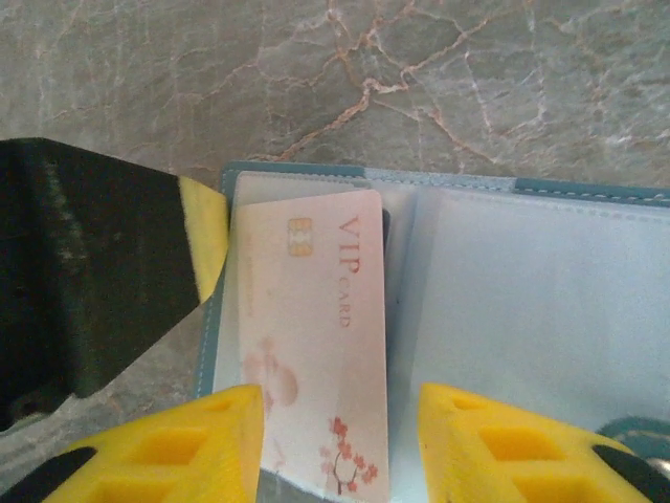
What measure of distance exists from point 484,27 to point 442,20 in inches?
0.48

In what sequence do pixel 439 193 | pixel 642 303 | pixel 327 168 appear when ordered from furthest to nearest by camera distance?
pixel 327 168, pixel 439 193, pixel 642 303

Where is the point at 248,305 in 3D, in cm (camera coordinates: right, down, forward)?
(-3.0, 1.9, 13.5)

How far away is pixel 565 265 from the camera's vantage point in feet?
0.314

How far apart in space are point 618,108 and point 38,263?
136mm

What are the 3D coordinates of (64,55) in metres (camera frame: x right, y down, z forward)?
(-0.136, -0.095, 0.200)

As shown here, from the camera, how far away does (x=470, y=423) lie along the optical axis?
0.071 m

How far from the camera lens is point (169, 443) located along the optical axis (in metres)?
0.072

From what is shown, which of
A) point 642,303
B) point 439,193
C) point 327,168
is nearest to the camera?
point 642,303

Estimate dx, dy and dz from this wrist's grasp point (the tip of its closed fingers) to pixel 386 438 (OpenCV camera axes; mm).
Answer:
(12, 16, 16)

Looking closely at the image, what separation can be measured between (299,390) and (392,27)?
11.2 centimetres

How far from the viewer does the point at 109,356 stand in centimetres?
9.6

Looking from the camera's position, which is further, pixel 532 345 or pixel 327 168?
pixel 327 168

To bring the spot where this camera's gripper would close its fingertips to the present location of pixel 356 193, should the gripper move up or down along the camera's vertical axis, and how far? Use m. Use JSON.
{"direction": "up", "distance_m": 0.050}

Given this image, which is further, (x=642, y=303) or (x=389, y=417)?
(x=389, y=417)

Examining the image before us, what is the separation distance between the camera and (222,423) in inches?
2.81

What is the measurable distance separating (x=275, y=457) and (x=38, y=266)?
0.282ft

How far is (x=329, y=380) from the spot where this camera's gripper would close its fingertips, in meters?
0.025

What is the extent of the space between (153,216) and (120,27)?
12.8cm

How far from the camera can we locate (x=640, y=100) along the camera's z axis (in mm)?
93

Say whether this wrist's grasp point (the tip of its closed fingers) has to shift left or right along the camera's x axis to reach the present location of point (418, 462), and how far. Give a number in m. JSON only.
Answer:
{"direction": "right", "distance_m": 0.021}

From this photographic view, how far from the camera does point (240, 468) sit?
7.5 cm

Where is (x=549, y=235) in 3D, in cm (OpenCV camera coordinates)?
(5.0, -0.3, 9.7)

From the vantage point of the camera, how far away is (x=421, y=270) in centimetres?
11.2

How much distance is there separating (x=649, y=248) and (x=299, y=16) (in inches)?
4.78

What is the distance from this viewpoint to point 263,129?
144mm
